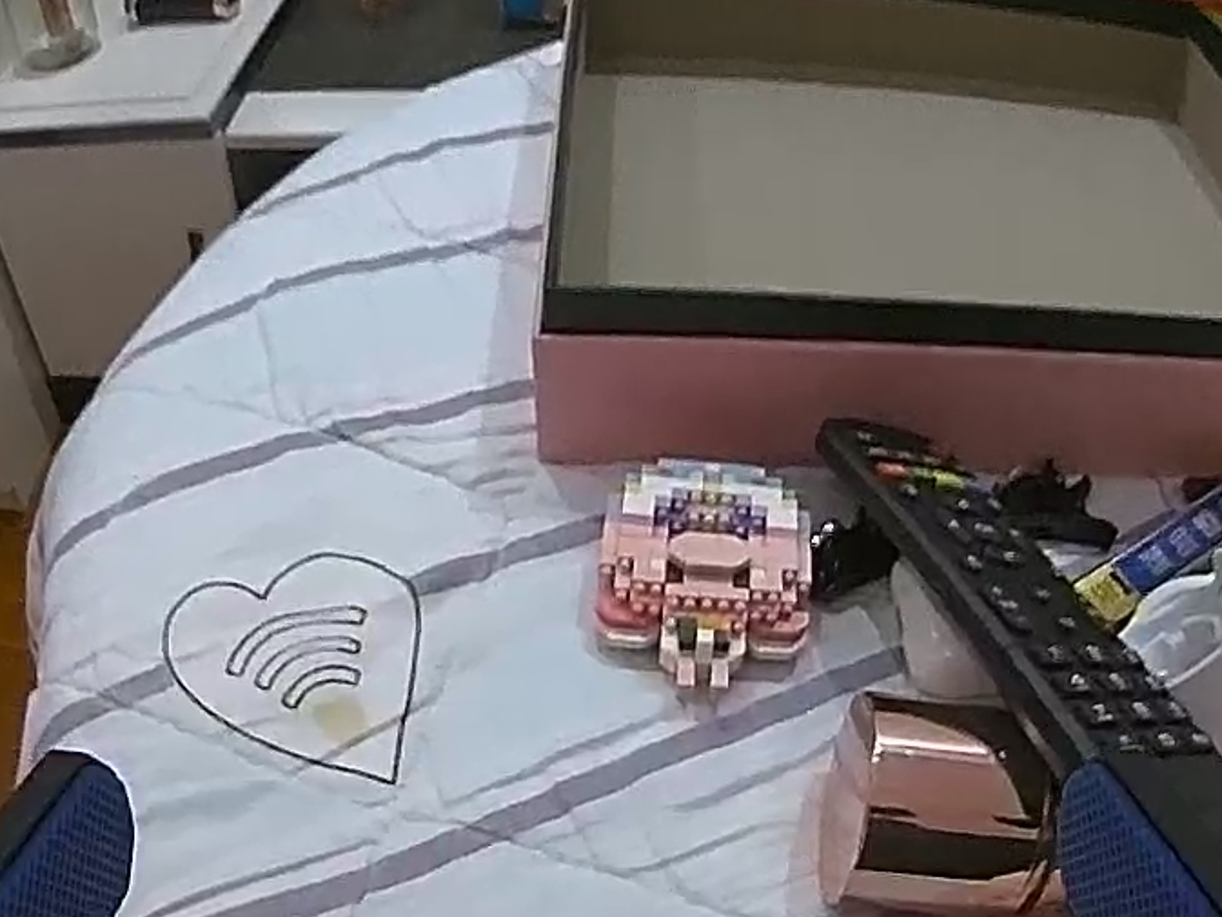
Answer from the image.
Operator: Quick one: the pink brick-built model or the black remote, which is farther out from the camera?
Robot: pink brick-built model
